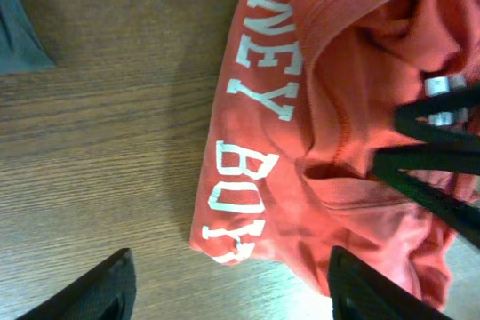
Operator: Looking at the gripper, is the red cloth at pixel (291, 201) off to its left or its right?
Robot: Easy: right.
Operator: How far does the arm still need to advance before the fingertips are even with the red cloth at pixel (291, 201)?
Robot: 7.7 centimeters.
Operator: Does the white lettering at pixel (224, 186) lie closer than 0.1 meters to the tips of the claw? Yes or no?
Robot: Yes.
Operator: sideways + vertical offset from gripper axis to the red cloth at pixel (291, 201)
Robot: The gripper should go 3.6 centimeters to the right and 2.8 centimeters down.
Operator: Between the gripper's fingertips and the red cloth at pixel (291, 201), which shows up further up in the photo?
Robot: In the photo, the red cloth at pixel (291, 201) appears further up.
